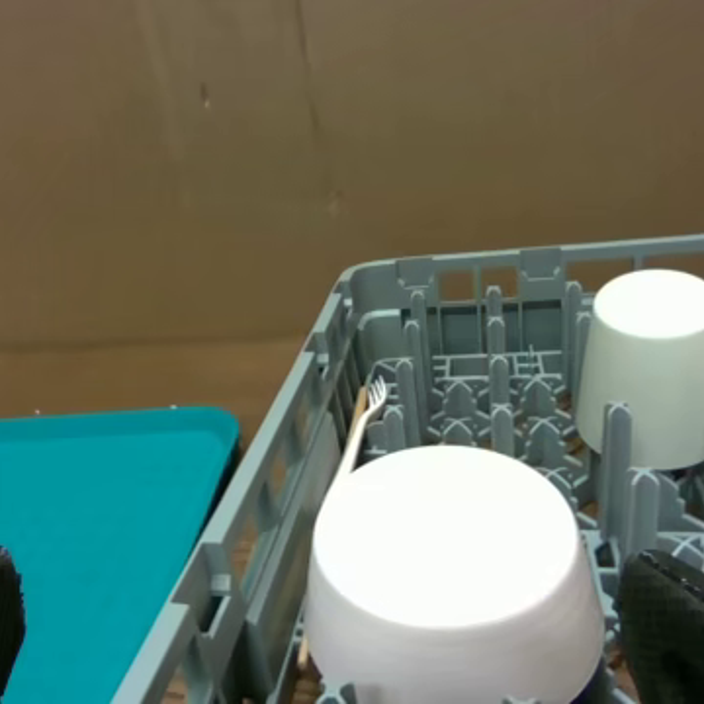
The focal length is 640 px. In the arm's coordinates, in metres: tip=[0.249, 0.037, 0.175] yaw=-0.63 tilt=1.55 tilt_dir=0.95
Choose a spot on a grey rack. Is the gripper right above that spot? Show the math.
Grey rack: at (288, 460)
Going straight down, the gripper lands: below the picture
Error right in the picture ≈ -0.035 m
Error up in the picture ≈ 0.199 m
Picture right, in the arm's axes = (cos(yaw), sin(yaw)) = (cos(-0.63), sin(-0.63)) = (0.808, -0.589)
Picture up, in the arm's axes = (-sin(yaw), cos(yaw)) = (0.589, 0.808)
Move = error right × picture right + error up × picture up = -0.035 × (0.808, -0.589) + 0.199 × (0.589, 0.808) = (0.089, 0.181) m
Target = tip + move = (0.249, 0.037) + (0.089, 0.181) = (0.338, 0.218) m
Length of the move = √(0.089² + 0.181²) = 0.202 m
Lined up (within 0.02 m)? 0.202 ≥ 0.02, so no
